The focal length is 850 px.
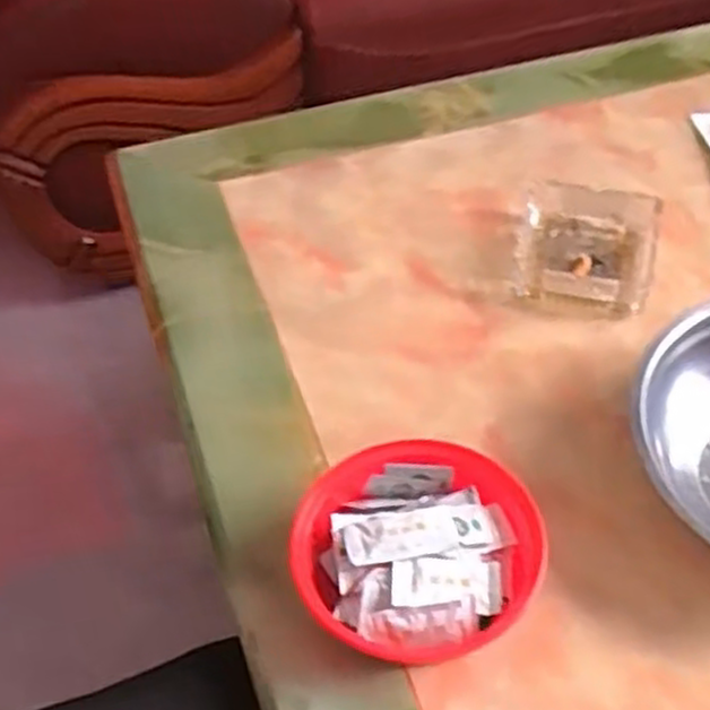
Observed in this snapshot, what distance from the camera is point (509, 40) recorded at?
1.384 meters

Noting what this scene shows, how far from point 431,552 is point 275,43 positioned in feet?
3.044

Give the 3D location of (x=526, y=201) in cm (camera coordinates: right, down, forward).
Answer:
(16.5, -13.7, 85.6)

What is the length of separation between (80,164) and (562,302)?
2.671 ft

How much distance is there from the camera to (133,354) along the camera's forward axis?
152.0 cm

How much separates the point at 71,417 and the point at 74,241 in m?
0.288

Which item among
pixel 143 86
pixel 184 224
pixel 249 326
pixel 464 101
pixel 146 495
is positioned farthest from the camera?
pixel 146 495

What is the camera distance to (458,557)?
22.49 inches

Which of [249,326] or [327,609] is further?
[249,326]

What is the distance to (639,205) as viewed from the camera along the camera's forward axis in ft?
2.703

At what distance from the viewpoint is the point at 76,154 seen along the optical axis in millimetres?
1324

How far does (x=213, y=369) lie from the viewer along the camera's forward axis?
73.9 cm

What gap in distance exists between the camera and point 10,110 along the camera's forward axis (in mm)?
1302

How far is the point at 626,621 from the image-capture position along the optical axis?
57.0 centimetres

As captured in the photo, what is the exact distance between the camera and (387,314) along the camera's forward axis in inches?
31.05

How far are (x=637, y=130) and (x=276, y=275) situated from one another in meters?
0.412

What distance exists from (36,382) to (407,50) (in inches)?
31.66

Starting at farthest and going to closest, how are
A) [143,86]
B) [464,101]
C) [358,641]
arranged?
[143,86]
[464,101]
[358,641]

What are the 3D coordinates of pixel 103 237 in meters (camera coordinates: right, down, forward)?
(-0.388, -0.165, 1.444)

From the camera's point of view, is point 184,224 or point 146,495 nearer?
point 184,224

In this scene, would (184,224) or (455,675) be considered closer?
(455,675)

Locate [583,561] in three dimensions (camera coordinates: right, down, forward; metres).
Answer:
(0.168, 0.151, 0.600)

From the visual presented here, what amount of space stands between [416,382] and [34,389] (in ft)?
3.275
